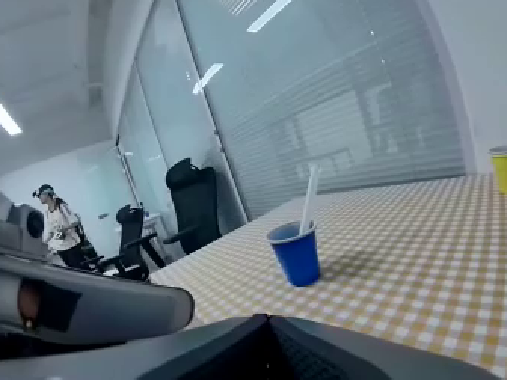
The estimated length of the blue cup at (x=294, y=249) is 0.089 metres.
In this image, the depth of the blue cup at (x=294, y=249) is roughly 0.279 metres.
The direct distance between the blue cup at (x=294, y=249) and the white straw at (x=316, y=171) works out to 0.112 metres.
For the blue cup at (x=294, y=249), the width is 0.050 metres.
